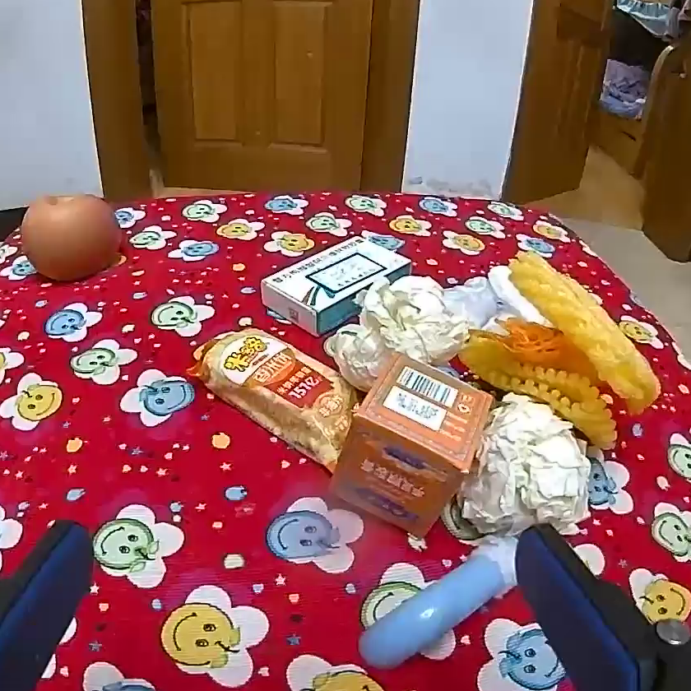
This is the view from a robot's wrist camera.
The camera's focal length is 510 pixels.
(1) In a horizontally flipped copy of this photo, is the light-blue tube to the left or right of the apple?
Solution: left
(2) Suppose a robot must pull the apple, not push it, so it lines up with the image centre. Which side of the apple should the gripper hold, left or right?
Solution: right
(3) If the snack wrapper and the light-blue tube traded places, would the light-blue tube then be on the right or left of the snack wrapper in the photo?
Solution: left
